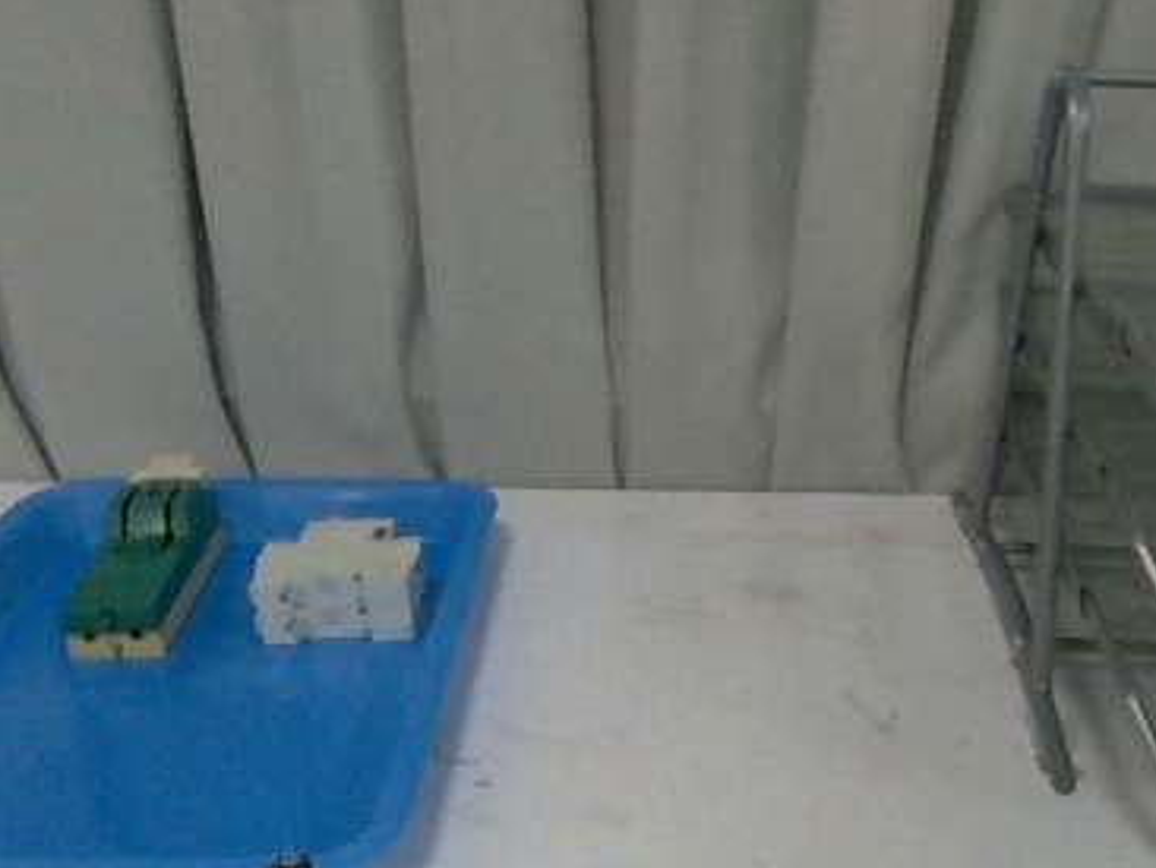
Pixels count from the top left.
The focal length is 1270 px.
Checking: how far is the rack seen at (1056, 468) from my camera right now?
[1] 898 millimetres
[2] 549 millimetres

2

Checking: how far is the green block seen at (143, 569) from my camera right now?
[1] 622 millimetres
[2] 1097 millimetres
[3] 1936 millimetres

1

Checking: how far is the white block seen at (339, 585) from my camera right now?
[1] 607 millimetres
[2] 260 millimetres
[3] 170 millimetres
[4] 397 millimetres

1

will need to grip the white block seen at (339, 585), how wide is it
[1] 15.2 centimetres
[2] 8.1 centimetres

2

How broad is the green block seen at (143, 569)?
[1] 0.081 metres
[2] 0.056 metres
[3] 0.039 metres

2

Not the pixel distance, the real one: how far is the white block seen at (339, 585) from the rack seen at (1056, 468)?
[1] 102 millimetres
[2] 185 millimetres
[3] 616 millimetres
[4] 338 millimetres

4

